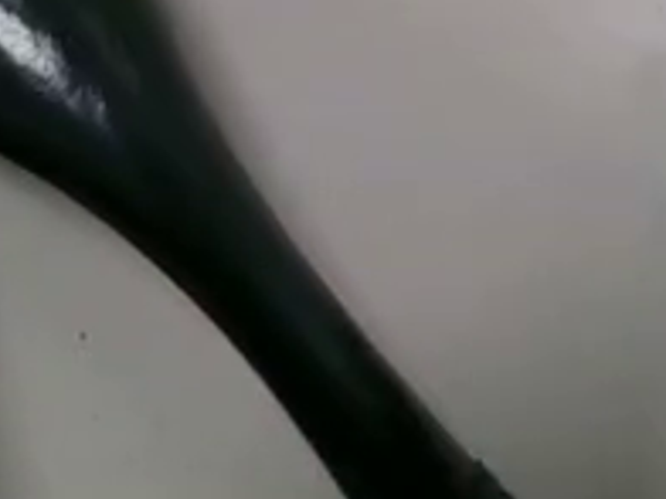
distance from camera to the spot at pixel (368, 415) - 4.4 in
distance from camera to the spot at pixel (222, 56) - 5.2 in
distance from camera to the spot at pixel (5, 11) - 4.1 in
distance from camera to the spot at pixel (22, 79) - 4.1 in
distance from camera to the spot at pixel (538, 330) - 5.2 in
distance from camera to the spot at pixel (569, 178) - 5.4 in
